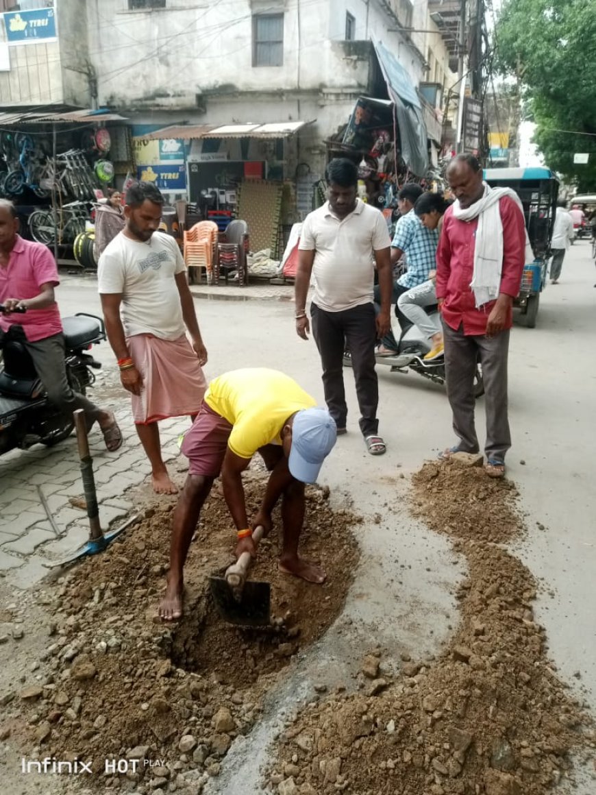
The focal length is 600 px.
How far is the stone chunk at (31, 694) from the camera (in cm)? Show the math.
Edges: (20, 696), (43, 691)
Real span: about 8.4 cm
Span in the image = sqrt((43 - 20)^2 + (696 - 691)^2) = 24 px
Depth = focal length * real span / span in the image = 600 * 8.4 / 24 = 210.0 cm
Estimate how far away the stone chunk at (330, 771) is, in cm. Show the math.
Edges: (331, 758), (331, 783)
Real span: about 7.6 cm
Span in the image = 783 - 758 = 25 px
Depth = focal length * real span / span in the image = 600 * 7.6 / 25 = 182.4 cm
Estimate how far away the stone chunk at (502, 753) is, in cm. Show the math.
Edges: (501, 740), (501, 770)
Real span: about 9.4 cm
Span in the image = 770 - 740 = 30 px
Depth = focal length * real span / span in the image = 600 * 9.4 / 30 = 188.0 cm
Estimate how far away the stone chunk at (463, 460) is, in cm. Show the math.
Edges: (448, 457), (483, 461)
Real span: about 22.6 cm
Span in the image = sqrt((483 - 448)^2 + (461 - 457)^2) = 35 px
Depth = focal length * real span / span in the image = 600 * 22.6 / 35 = 387.4 cm
